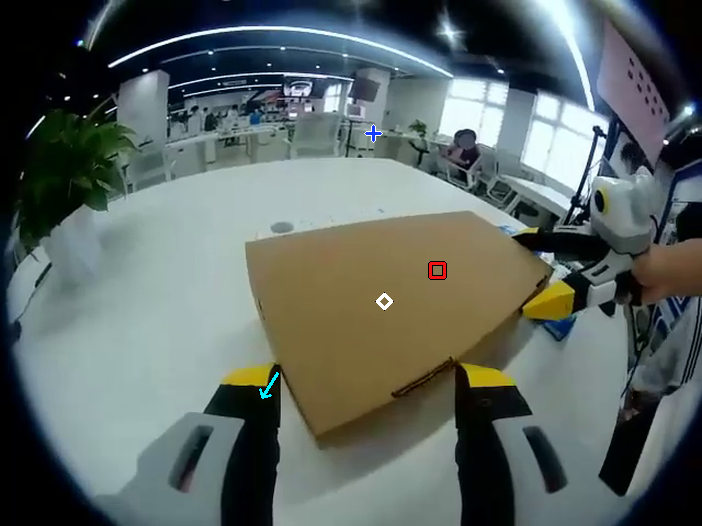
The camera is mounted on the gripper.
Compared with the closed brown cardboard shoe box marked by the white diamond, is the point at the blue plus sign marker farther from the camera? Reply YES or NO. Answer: YES
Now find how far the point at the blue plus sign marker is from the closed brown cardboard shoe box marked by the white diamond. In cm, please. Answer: 369.9 cm
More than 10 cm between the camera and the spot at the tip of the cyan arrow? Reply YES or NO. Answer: NO
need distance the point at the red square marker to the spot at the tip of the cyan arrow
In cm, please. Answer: 15.1 cm
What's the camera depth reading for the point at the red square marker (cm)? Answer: 17.8 cm
